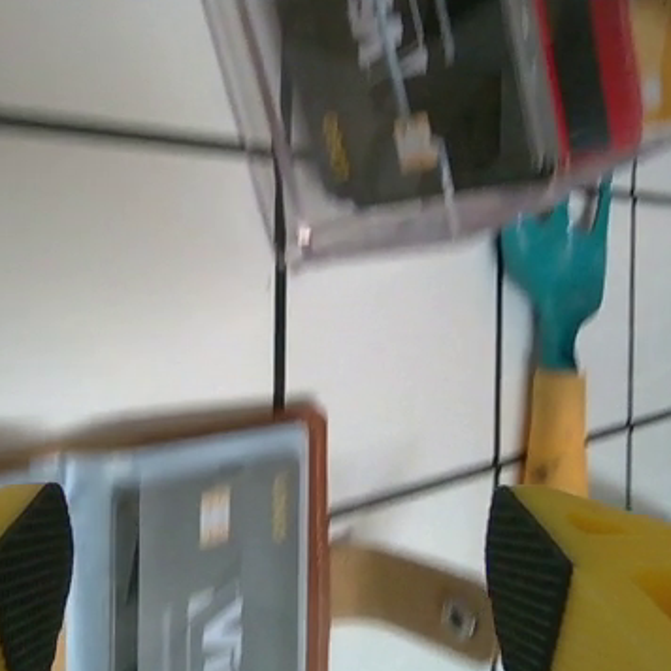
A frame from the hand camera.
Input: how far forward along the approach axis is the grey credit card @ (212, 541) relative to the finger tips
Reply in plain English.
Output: 2.1 inches or so.
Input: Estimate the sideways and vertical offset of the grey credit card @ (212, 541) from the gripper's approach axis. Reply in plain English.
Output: Shift 0.6 inches left and 2.5 inches down.
